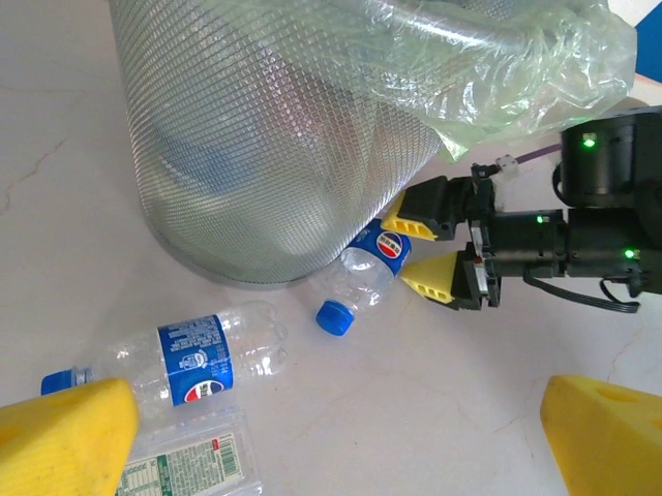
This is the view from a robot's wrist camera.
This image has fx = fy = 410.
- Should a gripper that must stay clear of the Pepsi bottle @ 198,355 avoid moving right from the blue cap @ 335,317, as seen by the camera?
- No.
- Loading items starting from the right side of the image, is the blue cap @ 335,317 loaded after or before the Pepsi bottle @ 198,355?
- Before.
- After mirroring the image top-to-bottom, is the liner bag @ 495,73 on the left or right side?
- Right.
